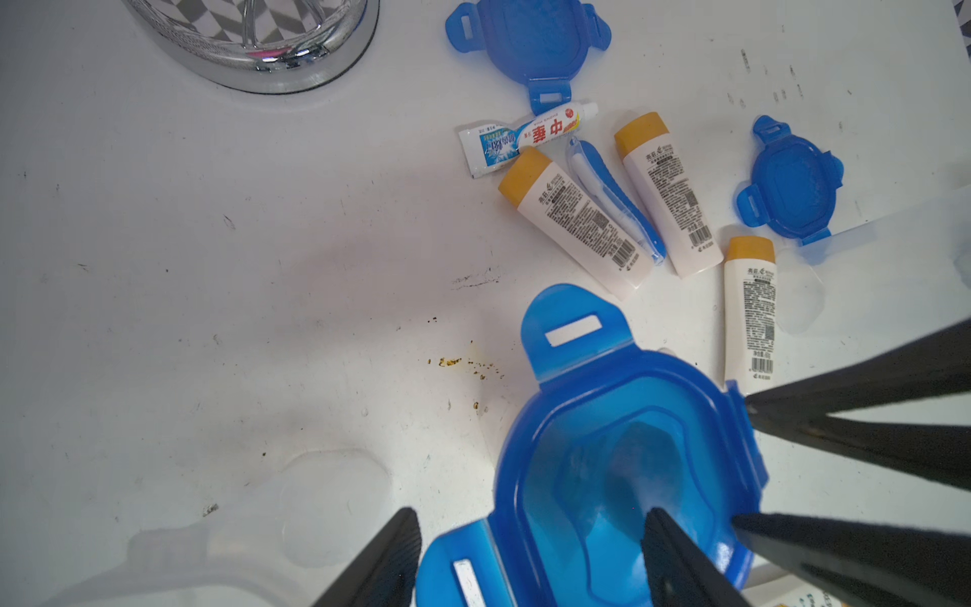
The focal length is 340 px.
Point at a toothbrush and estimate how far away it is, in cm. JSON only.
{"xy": [614, 199], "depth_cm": 25.7}
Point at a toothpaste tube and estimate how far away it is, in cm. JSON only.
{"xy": [526, 137], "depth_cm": 24.3}
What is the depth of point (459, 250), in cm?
24.2
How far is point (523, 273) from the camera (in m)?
0.25
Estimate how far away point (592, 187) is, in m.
0.26
